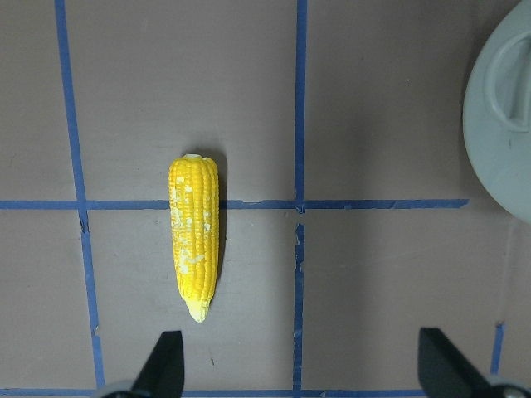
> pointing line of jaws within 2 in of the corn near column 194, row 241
No
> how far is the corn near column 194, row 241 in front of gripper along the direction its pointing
23.2 cm
